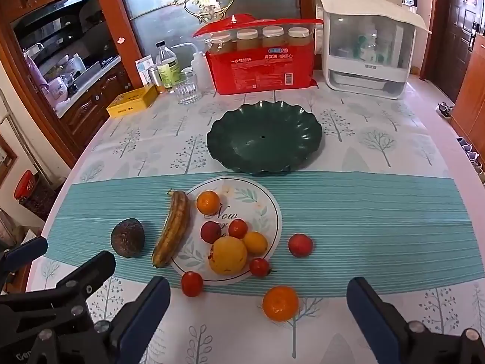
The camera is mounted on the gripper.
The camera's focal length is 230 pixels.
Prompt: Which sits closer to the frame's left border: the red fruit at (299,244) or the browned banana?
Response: The browned banana

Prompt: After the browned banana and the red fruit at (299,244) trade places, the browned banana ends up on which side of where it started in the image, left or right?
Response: Right

